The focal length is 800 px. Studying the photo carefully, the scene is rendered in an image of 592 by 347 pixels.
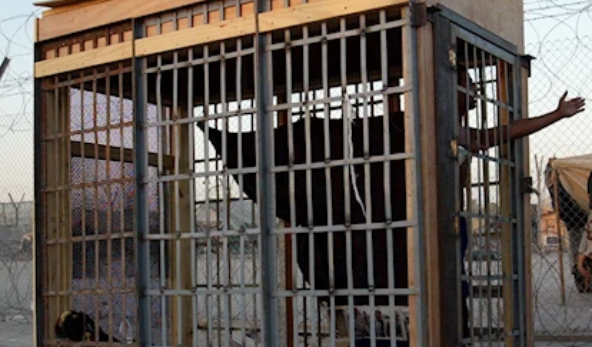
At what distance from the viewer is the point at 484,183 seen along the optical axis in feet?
14.7

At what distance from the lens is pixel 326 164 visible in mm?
4109

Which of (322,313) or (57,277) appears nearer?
(57,277)

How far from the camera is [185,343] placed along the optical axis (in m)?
6.02

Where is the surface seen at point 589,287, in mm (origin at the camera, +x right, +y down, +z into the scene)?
(3744, 1457, 10030)

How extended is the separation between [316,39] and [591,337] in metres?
4.66

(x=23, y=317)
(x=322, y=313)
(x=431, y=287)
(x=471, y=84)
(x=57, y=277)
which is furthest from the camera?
(x=23, y=317)

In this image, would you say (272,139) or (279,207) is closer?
(272,139)

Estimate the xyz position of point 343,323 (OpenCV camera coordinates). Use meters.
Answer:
(0.36, 1.13, 5.98)

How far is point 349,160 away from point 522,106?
4.60ft

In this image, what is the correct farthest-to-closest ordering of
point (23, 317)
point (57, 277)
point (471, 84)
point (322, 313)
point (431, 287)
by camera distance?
point (23, 317)
point (322, 313)
point (57, 277)
point (471, 84)
point (431, 287)

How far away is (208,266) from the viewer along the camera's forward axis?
17.5 ft

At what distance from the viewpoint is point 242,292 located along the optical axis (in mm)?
4418

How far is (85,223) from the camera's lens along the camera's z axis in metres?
5.25

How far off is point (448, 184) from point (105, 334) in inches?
103

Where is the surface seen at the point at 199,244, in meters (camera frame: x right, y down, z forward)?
(-0.75, 0.56, 6.25)

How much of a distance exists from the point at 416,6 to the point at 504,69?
3.54 ft

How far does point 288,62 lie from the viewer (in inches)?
169

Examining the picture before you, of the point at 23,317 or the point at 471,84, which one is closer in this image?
the point at 471,84

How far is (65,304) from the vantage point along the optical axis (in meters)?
5.42

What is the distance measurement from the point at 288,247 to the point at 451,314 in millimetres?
2186

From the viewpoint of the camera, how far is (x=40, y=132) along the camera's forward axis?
548 centimetres

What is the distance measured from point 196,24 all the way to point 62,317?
6.91 ft
